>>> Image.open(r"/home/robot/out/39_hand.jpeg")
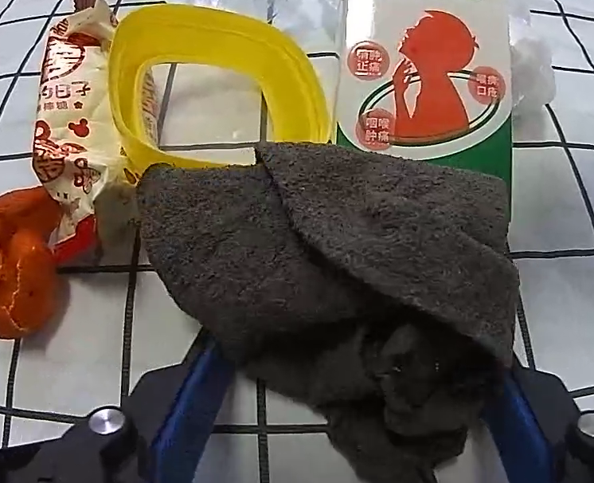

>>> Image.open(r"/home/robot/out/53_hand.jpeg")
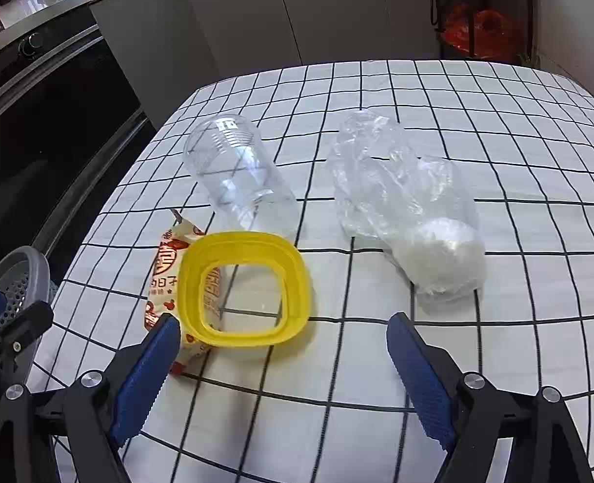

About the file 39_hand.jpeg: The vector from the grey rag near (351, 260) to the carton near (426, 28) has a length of 6.9 centimeters.
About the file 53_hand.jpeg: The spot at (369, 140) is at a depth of 18.9 centimeters.
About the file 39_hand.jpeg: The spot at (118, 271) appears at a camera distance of 14.5 centimeters.
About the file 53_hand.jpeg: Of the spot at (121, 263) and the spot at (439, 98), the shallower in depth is the spot at (121, 263).
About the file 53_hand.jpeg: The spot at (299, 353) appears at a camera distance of 15.6 centimeters.
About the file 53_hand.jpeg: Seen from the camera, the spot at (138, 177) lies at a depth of 33.0 centimeters.
